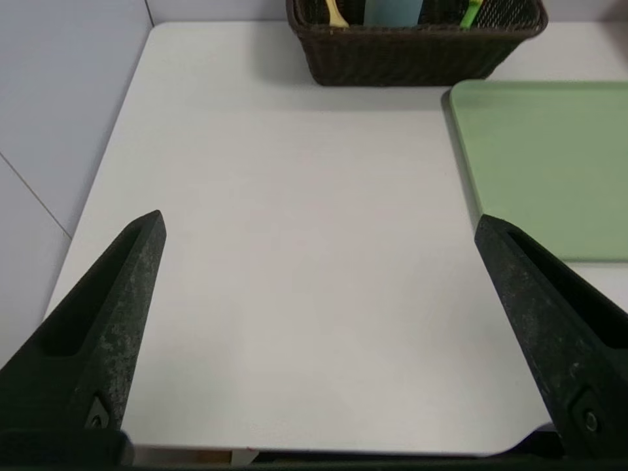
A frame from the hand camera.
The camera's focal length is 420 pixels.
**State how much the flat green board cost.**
The photo can't show what the green board cost, so I can't tell.

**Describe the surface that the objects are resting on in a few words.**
A smooth white tabletop

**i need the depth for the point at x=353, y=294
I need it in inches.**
15.7

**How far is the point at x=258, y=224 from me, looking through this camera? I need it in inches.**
17.3

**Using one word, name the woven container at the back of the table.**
Basket

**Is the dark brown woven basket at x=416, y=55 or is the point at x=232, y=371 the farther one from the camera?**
dark brown woven basket at x=416, y=55

